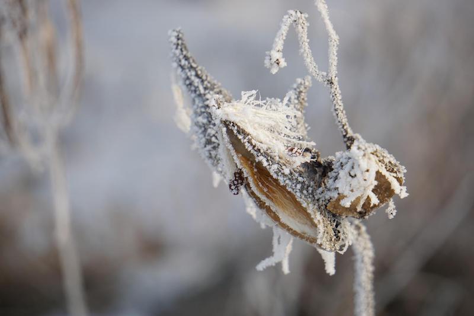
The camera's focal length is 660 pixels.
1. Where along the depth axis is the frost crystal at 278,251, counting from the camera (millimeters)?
247 mm
